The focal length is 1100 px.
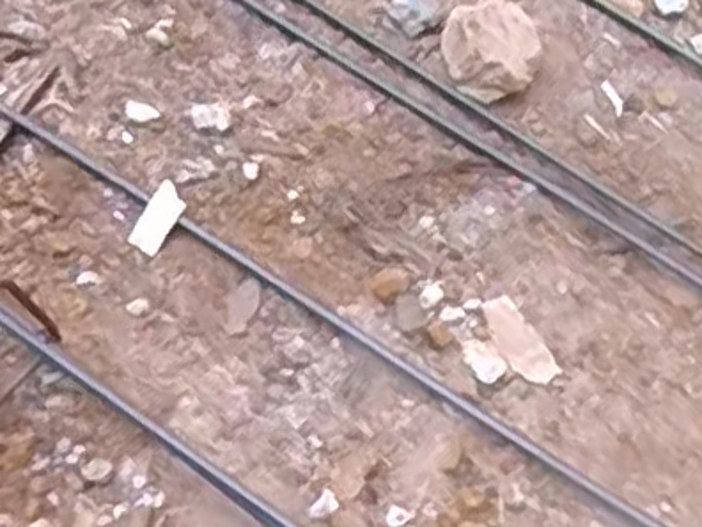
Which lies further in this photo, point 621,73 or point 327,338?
point 621,73

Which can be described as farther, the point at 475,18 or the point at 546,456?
the point at 475,18

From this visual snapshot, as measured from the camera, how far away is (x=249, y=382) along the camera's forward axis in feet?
1.847

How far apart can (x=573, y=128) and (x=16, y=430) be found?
0.346 m

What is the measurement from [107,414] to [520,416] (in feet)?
0.681

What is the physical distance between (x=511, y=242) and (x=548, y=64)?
0.417ft

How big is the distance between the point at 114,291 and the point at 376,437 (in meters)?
0.165

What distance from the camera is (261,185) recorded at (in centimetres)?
62.4

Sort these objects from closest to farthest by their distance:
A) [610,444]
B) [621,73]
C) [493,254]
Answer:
[610,444]
[493,254]
[621,73]

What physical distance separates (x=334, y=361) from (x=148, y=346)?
98 mm

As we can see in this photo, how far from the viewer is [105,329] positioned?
58.5cm

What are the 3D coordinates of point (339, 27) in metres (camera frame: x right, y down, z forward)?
(-0.007, -0.146, 0.689)

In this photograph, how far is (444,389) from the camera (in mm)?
551

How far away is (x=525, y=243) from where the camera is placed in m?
0.593

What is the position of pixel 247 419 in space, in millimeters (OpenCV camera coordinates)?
(-52, 78, 553)

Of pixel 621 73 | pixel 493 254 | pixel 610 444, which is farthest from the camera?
pixel 621 73

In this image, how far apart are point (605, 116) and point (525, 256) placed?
0.111 metres

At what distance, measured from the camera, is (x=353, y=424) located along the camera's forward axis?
54.4 cm

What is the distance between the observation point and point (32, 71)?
2.247 feet

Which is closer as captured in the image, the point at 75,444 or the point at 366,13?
the point at 75,444

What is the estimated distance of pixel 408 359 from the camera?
0.562 metres

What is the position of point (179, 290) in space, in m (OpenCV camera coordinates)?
(-0.091, 0.014, 0.591)

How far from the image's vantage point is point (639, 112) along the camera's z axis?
0.641 metres
